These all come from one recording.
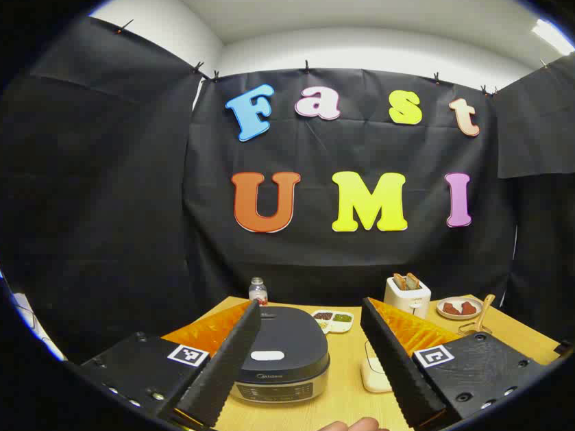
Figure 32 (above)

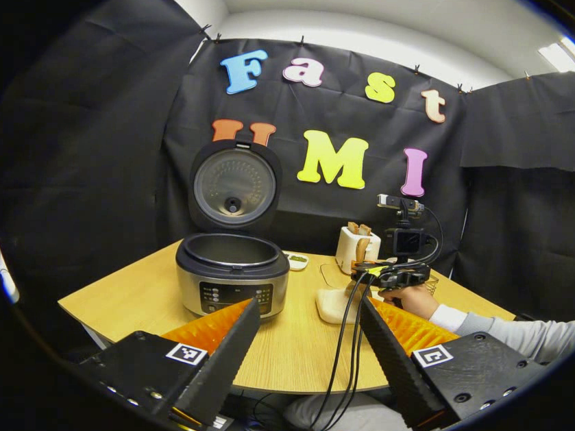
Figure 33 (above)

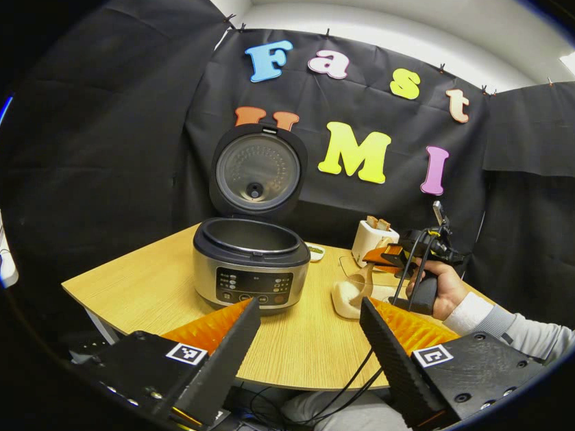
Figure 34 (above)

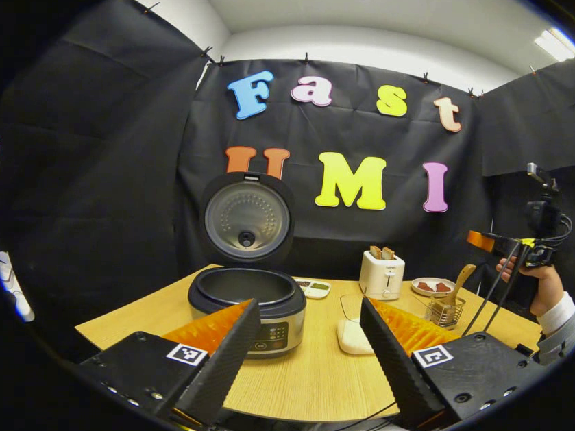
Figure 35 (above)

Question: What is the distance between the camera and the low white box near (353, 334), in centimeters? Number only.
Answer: 40.9

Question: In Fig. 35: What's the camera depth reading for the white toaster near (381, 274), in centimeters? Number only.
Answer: 62.1

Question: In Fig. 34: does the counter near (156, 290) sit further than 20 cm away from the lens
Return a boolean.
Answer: true

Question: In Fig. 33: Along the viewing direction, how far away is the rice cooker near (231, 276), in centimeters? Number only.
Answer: 34.8

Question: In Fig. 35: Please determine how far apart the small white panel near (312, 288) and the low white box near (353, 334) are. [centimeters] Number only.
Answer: 33.7

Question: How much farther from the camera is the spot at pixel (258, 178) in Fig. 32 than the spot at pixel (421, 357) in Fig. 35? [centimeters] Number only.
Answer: 88.6

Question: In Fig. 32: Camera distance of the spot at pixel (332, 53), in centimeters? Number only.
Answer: 99.4

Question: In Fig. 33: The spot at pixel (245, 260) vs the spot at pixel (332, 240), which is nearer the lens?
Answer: spot at pixel (245, 260)

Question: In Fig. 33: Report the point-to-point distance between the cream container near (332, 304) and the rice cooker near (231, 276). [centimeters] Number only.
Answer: 26.4

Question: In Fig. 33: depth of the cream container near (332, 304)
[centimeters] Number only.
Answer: 47.4

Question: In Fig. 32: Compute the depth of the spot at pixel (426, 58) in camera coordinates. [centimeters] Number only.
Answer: 83.6

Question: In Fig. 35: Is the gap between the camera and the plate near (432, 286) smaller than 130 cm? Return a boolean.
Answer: true

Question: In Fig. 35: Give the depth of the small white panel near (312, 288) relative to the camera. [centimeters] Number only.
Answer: 74.2

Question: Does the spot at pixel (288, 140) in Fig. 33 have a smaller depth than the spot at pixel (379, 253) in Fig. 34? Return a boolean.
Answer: false

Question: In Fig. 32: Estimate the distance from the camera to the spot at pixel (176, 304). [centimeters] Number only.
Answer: 88.9

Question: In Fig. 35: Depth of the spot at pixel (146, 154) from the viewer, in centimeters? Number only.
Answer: 81.4

